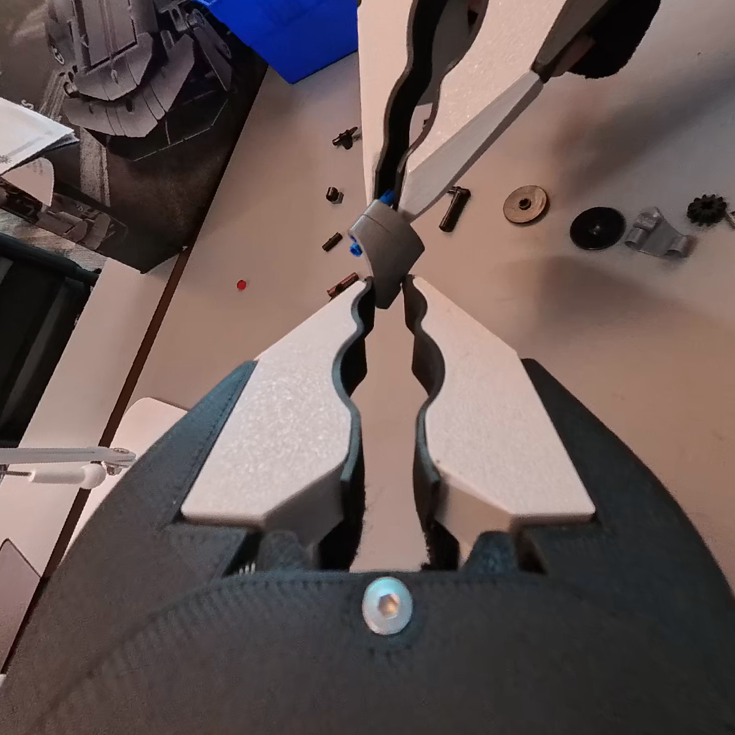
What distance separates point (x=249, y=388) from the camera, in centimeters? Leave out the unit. 9
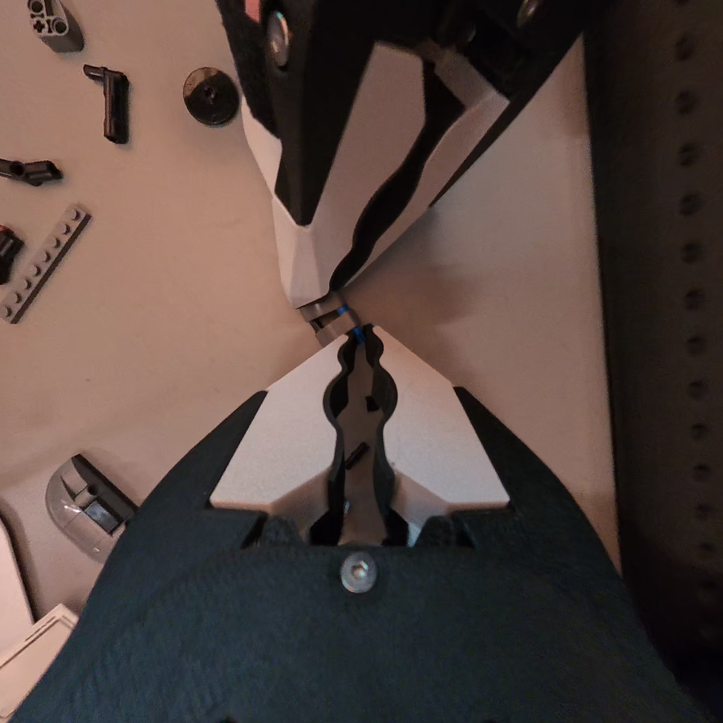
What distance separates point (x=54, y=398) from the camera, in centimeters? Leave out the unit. 15
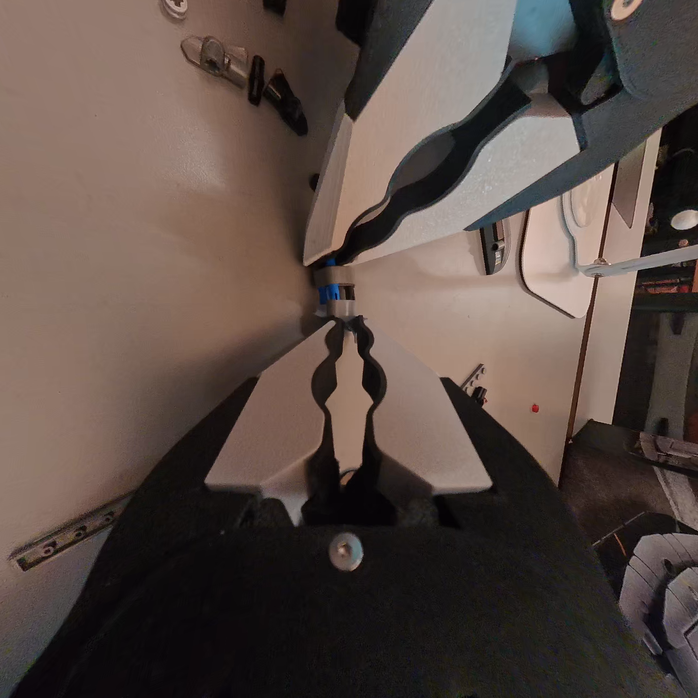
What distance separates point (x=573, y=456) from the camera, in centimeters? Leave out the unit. 35
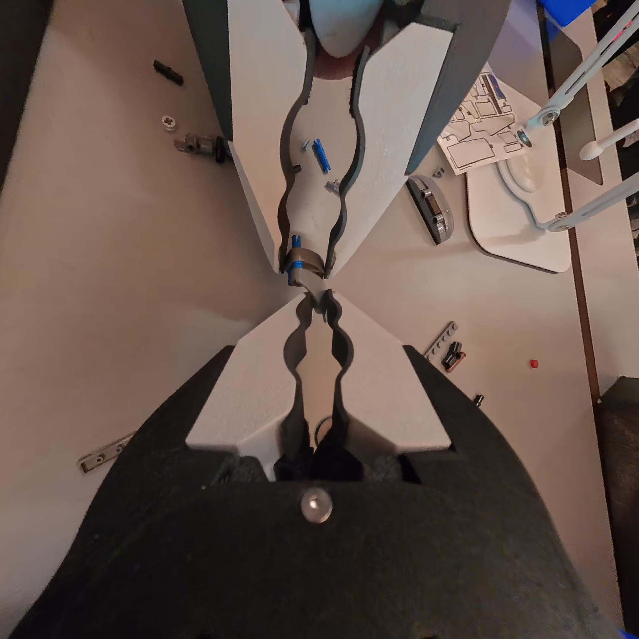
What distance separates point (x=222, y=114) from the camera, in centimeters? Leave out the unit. 10
